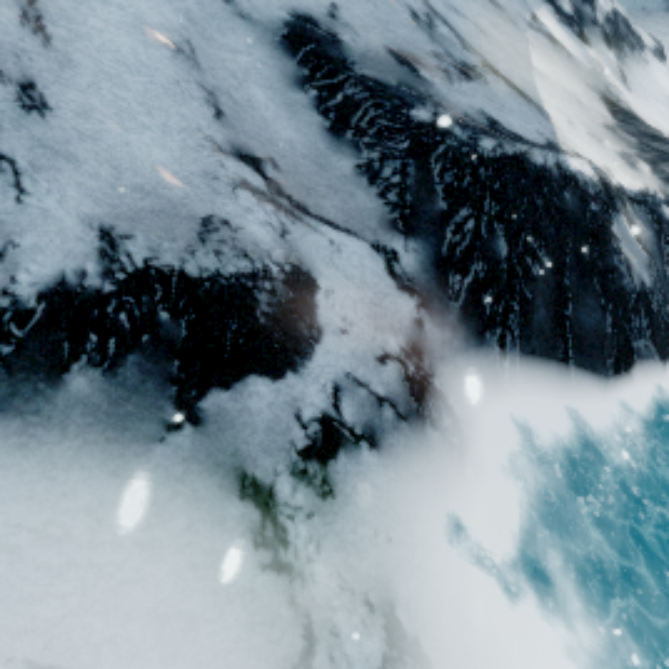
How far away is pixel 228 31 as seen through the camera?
7536 mm

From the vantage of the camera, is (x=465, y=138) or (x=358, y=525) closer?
(x=358, y=525)

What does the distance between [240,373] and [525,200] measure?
4.33 metres

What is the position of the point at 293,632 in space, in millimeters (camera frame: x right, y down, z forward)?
(-169, 1519, 4724)

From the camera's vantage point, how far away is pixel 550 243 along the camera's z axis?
338 inches

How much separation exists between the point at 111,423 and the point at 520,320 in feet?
14.6

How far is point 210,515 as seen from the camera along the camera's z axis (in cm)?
477

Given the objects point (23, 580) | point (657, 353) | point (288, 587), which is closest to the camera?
point (23, 580)

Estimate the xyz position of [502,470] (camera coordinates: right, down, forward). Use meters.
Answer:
(1.43, 1.09, 6.85)

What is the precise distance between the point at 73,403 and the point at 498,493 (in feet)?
11.4

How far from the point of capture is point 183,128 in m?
6.16

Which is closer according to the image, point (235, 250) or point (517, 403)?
point (235, 250)

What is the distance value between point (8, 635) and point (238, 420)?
1571mm

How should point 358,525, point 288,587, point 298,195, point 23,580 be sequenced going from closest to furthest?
point 23,580, point 288,587, point 358,525, point 298,195

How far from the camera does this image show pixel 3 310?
4.44 meters

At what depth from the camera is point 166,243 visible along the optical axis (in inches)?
206

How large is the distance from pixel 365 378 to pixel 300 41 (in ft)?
13.0

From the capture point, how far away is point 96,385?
15.3 feet

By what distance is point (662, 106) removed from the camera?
1942 centimetres

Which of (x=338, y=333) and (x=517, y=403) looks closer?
(x=338, y=333)

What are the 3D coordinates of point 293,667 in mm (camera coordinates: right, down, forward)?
(-162, 1655, 4633)

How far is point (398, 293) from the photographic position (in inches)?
267

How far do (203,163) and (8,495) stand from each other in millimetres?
2695
